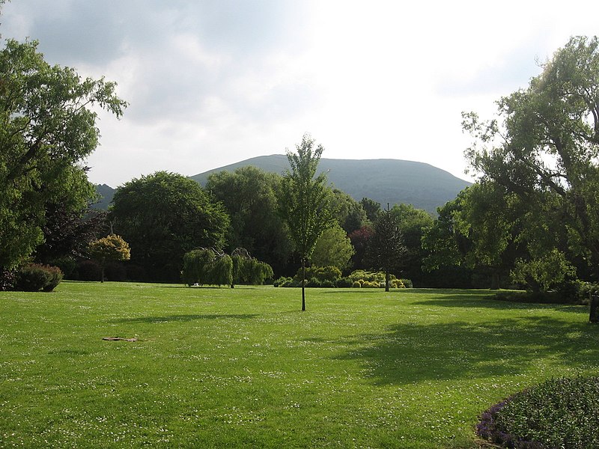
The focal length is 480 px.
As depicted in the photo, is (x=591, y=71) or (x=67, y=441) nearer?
(x=67, y=441)

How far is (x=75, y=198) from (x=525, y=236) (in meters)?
26.7

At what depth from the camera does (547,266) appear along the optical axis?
25828 millimetres

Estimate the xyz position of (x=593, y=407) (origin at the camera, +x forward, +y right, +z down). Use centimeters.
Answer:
(766, 473, 295)

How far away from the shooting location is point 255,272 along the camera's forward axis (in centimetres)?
4938

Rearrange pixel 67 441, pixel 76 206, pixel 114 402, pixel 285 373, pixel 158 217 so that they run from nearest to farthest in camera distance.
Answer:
pixel 67 441 < pixel 114 402 < pixel 285 373 < pixel 76 206 < pixel 158 217

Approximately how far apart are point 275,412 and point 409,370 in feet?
16.6

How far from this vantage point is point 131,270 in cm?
7262

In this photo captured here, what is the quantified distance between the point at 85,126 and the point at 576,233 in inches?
1097

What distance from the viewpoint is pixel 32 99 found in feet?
90.4

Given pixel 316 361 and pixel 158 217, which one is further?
pixel 158 217

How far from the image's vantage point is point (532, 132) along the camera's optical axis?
24.5 m

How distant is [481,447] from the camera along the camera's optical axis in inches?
274

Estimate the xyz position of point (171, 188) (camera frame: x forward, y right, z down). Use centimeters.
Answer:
(7750, -2092, -592)

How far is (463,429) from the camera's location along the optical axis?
7.75m

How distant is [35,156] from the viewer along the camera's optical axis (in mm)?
27500

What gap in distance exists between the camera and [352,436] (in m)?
7.34

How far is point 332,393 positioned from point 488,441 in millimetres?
3288

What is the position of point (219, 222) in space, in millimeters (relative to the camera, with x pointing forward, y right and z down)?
(76875, -12886, -302)

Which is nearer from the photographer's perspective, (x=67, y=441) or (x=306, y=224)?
(x=67, y=441)

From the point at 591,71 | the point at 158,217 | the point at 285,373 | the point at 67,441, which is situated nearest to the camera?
the point at 67,441

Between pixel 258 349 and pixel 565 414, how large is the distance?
9.05 metres

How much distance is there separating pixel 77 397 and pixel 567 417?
8545 mm
